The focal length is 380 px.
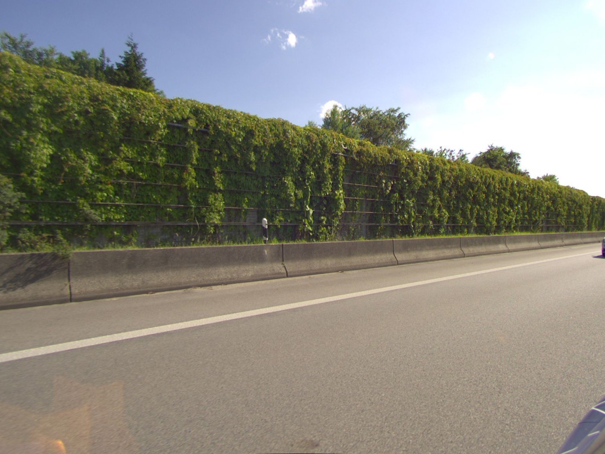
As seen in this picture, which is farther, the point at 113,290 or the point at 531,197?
the point at 531,197

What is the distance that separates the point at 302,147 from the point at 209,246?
514cm

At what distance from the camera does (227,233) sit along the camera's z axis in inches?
445

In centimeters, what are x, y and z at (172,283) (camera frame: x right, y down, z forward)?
(-278, 117, 803)

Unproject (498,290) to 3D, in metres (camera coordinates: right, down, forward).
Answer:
(4.32, 1.35, 8.30)

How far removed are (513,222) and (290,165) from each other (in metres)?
18.7

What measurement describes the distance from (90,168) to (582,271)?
46.5ft

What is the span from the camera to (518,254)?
57.9ft

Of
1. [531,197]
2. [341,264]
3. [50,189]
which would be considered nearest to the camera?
[50,189]

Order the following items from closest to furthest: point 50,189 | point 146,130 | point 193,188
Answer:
1. point 50,189
2. point 146,130
3. point 193,188

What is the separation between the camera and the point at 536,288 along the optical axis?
8611 mm

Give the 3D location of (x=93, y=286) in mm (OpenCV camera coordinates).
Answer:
(-3945, 1076, 7095)

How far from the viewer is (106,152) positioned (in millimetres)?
8754

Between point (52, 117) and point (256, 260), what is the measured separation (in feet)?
17.8

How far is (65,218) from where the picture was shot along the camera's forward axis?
8.35 meters

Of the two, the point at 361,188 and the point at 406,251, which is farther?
the point at 361,188

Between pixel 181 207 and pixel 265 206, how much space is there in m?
2.65

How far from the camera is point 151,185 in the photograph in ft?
31.4

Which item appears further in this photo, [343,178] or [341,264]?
[343,178]

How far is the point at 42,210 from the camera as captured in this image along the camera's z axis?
8.13 metres

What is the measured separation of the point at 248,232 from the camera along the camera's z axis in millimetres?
11676

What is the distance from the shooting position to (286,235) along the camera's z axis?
41.4 feet

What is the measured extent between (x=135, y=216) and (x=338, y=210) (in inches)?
270
